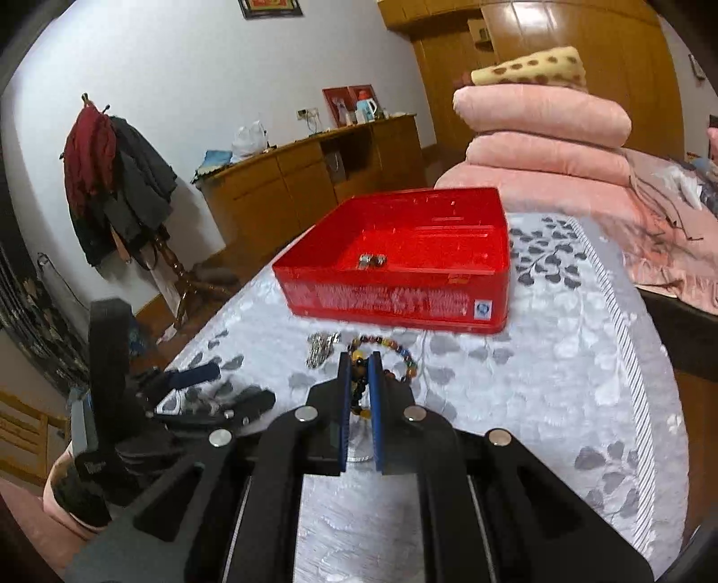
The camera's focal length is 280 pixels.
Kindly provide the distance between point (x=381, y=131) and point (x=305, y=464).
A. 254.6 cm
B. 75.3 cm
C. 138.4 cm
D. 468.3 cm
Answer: A
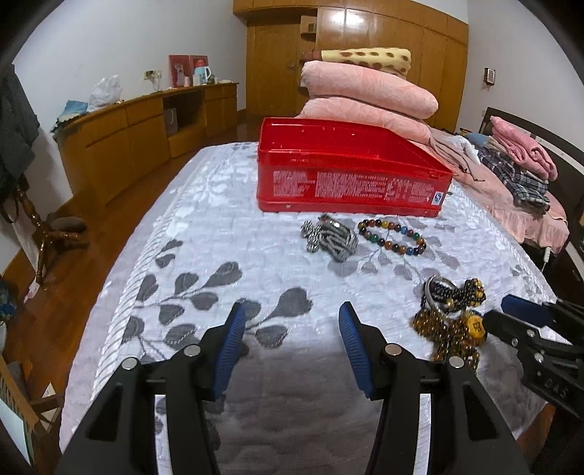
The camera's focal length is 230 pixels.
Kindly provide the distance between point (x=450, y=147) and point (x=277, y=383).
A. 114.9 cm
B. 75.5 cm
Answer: A
